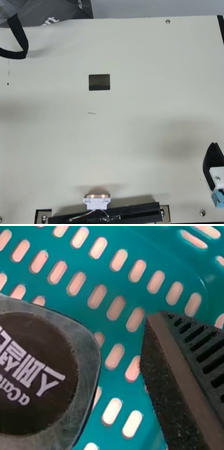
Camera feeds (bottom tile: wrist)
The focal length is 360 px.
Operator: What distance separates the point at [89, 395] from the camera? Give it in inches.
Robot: 6.0 inches
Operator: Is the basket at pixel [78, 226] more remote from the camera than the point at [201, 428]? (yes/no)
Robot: yes
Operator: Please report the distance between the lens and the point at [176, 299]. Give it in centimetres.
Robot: 30.8 centimetres
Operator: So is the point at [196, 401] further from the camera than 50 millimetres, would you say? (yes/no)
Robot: yes
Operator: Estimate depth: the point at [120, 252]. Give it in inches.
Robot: 11.9 inches
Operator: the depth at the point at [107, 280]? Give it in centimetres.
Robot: 29.6 centimetres
